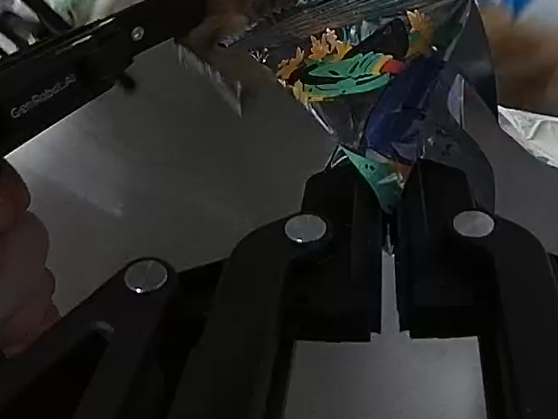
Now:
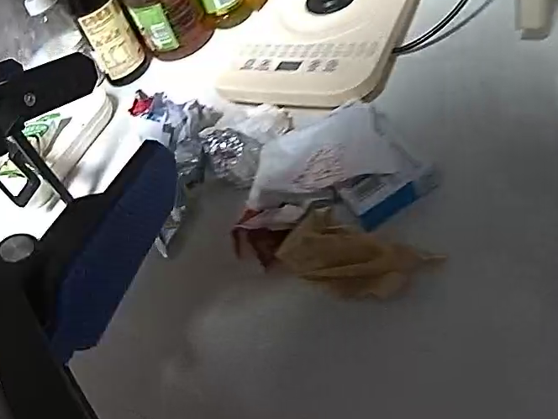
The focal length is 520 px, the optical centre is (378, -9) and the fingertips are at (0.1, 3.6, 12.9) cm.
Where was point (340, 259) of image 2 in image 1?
[496, 60]
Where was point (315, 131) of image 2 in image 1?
out of view
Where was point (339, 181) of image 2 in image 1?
out of view
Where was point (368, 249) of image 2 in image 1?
[526, 44]
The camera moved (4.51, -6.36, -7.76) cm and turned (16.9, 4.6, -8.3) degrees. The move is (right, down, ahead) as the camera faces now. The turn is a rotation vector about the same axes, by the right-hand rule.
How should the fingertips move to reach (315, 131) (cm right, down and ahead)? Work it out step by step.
Same point in image 1: out of view, so can't triangulate
Depth by eye ≈ 38.0 cm
Right of the camera ≈ -4.8 cm
Down from the camera ≈ 10.5 cm
From the fingertips = (right, down, depth) − fingertips = (-4.8, 10.5, 38.0) − (0.1, 3.6, 12.9) = (-4.9, 6.9, 25.1) cm
Would closing now pinch that exact spot? no
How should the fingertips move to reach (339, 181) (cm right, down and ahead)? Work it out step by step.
Same point in image 1: out of view, so can't triangulate
Depth by eye ≈ 32.6 cm
Right of the camera ≈ -2.6 cm
Down from the camera ≈ 12.5 cm
From the fingertips = (right, down, depth) − fingertips = (-2.6, 12.5, 32.6) − (0.1, 3.6, 12.9) = (-2.7, 8.9, 19.7) cm
Would closing now pinch that exact spot? no
